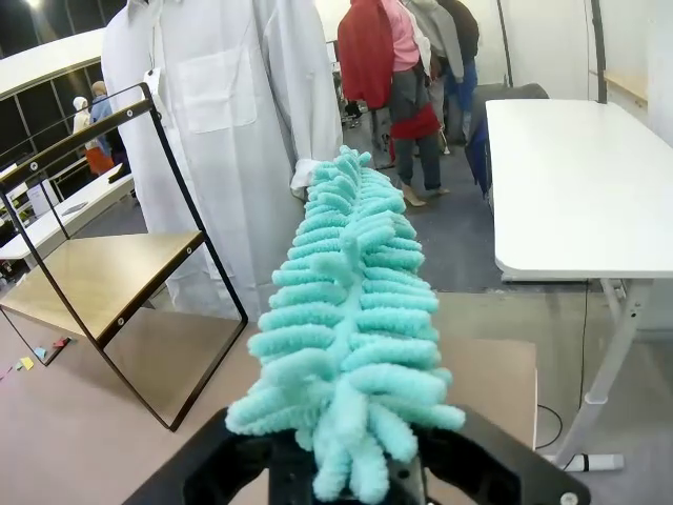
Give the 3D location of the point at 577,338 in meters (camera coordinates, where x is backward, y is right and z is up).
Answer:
(-1.260, 0.941, -0.302)

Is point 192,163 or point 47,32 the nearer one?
point 192,163

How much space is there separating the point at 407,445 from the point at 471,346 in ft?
1.221

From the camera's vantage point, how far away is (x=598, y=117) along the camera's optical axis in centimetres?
98.9

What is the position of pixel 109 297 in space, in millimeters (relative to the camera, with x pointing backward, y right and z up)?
(-380, -261, -42)

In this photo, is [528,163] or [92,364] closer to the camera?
[92,364]

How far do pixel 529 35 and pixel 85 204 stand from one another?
11.273 ft

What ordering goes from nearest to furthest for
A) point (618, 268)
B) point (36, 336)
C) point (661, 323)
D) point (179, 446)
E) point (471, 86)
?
1. point (179, 446)
2. point (618, 268)
3. point (36, 336)
4. point (661, 323)
5. point (471, 86)

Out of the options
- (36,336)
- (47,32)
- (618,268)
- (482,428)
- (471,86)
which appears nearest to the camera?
(482,428)

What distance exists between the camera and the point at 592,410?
0.682 meters

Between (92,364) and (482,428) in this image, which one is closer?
(482,428)

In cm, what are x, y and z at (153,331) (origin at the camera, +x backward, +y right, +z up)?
(-58.4, -31.3, -12.0)

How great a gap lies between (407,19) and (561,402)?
2071 mm

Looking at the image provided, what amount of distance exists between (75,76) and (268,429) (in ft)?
21.894

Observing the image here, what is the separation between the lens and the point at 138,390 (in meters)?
0.474

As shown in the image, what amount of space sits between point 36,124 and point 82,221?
4.552 meters

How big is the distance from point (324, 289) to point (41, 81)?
6432 mm

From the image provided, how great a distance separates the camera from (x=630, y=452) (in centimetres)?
82.1

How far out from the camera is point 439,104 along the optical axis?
2.743 meters

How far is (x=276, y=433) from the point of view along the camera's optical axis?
0.090 metres

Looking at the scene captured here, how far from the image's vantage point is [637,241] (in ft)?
1.577

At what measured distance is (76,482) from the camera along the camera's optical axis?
34.6 cm

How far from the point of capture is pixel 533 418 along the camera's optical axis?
317 mm
